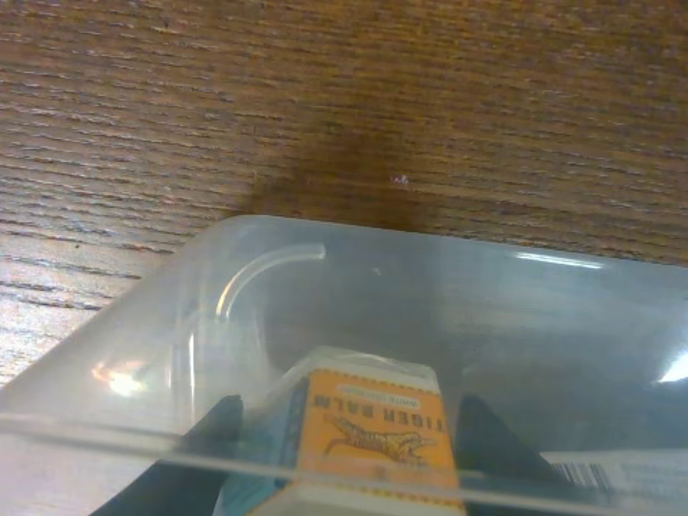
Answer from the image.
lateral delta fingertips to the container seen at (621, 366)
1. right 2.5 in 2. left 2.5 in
1. right 2.5 in
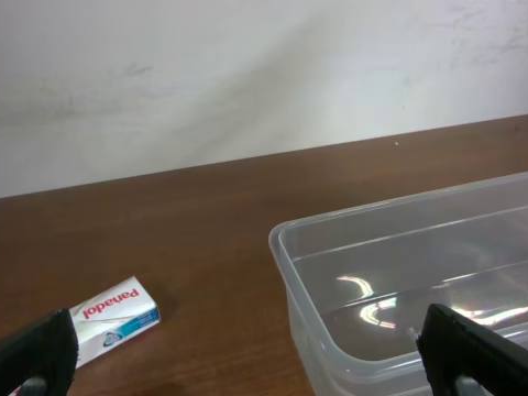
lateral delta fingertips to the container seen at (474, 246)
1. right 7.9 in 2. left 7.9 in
1. right 7.9 in
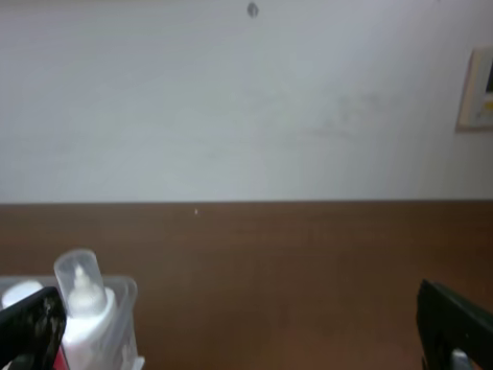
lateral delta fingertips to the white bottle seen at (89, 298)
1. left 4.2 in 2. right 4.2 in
1. left 4.2 in
